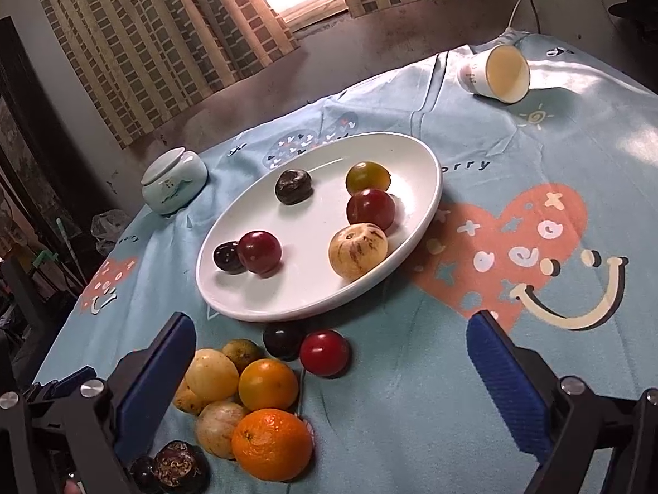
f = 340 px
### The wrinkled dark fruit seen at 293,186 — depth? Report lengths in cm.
38.9 cm from the camera.

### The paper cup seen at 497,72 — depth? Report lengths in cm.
34.4 cm from the camera.

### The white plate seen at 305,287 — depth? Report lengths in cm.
28.2 cm from the camera.

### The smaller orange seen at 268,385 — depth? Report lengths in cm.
19.3 cm from the camera.

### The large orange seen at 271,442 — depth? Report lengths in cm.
15.4 cm from the camera.

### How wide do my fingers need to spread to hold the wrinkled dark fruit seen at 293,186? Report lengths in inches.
About 1.7 in across.

